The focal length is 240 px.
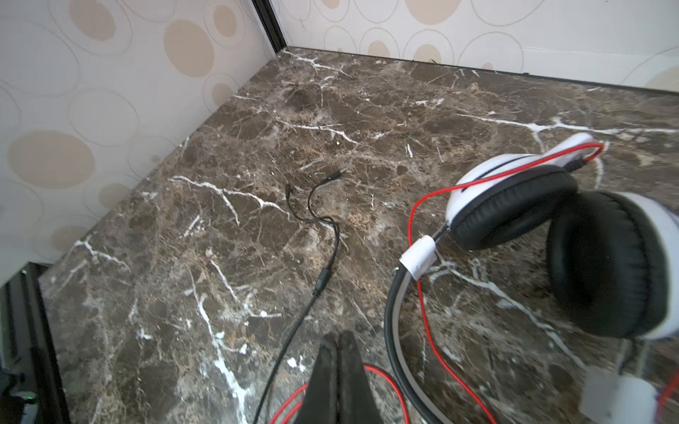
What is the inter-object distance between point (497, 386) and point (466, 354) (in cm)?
2.9

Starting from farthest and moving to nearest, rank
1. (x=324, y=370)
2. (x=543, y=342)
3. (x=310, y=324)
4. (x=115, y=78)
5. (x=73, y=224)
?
(x=73, y=224) > (x=115, y=78) > (x=310, y=324) > (x=543, y=342) > (x=324, y=370)

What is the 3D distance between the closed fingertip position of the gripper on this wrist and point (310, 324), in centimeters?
18.8

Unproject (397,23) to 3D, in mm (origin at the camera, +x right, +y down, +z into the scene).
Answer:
(113, -337, 461)

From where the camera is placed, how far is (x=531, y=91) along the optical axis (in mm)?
344

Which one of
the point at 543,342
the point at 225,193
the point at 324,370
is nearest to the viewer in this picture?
the point at 324,370

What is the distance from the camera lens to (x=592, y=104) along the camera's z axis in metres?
0.31

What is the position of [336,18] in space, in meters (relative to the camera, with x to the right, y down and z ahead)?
(-0.006, -0.399, 0.530)

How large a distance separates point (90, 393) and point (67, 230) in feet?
1.20

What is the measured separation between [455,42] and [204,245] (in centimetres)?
53.3

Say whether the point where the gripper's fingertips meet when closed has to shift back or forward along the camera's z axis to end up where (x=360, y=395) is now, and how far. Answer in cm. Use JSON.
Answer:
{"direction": "back", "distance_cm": 3.1}

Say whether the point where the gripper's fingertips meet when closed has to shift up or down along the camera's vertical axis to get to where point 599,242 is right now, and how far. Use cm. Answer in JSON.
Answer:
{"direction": "up", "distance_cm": 3.0}

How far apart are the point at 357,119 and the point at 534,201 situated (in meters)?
0.30

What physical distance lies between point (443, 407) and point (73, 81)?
0.72 metres

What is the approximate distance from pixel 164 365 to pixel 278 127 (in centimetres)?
38.5

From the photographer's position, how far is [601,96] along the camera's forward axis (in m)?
0.31

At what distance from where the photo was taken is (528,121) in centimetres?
31.9

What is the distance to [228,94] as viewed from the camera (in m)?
0.65

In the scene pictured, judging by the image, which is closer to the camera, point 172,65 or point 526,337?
point 526,337

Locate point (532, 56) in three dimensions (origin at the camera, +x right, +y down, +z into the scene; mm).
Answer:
(303, -224, 372)

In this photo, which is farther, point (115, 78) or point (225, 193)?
point (115, 78)

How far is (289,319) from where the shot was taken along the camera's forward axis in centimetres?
27.5

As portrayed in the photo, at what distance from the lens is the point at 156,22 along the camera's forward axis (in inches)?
19.06

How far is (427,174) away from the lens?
32.2cm

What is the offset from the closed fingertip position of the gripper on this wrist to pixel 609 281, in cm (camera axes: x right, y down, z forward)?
(17.0, -0.8, 5.4)

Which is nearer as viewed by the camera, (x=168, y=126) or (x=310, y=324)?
(x=310, y=324)

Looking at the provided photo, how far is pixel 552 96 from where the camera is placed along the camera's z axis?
33.0 cm
